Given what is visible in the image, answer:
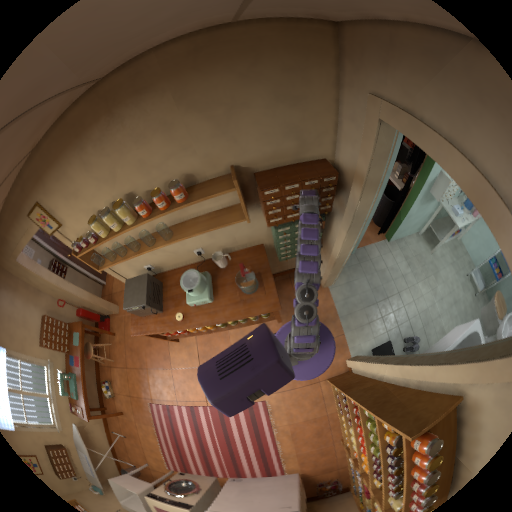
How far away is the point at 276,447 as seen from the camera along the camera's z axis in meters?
1.354

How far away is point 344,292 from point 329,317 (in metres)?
0.379

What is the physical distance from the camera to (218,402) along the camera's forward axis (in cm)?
21.6

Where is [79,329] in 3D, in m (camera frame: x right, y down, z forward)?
(-2.540, 1.058, 1.686)

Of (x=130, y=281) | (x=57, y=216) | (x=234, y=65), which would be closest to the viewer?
(x=234, y=65)

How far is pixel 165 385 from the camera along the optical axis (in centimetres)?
191.6

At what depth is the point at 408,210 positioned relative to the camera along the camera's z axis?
173.1cm

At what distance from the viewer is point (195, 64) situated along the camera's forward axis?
1.495 feet

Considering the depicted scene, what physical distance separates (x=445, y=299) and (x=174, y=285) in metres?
3.623

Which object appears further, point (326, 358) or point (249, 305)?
point (249, 305)

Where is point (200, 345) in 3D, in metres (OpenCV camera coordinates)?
(-0.714, 1.151, 2.149)

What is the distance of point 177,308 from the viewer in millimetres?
1525

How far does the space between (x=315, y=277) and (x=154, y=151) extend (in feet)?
3.245

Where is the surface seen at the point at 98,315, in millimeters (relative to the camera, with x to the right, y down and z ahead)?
(-2732, 1032, 2321)

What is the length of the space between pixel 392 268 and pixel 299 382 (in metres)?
1.950

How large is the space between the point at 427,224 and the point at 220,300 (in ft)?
10.364

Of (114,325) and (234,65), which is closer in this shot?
(234,65)

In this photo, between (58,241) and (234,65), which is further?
(58,241)

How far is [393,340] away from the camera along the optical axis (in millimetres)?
1718

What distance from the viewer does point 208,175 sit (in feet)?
3.272

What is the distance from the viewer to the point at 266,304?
1419 millimetres

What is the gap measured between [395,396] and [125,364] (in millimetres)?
3340

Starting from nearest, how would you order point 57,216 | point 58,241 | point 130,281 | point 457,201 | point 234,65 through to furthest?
1. point 234,65
2. point 57,216
3. point 130,281
4. point 457,201
5. point 58,241
